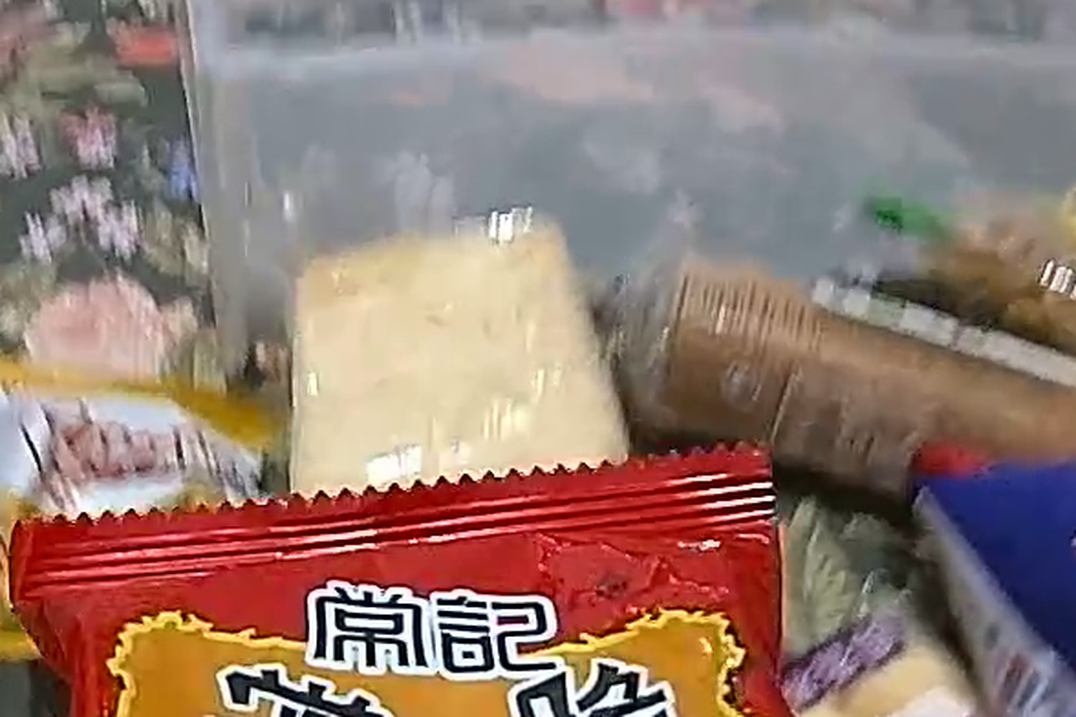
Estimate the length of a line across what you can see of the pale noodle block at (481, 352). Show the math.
Actual size ≈ 5.6 cm
Endpoints: (290, 374), (600, 339)
Apparent size = sqrt((600 - 290)^2 + (374 - 339)^2) = 312 px
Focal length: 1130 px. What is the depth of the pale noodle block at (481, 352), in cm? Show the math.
Distance = focal length * actual size / apparent size = 1130 * 5.6 / 312 = 20.3 cm
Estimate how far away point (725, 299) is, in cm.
21.4
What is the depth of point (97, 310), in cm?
25.6
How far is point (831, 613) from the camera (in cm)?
20.0
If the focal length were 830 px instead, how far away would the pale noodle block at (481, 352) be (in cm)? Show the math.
Distance = focal length * actual size / apparent size = 830 * 5.6 / 312 = 14.9 cm
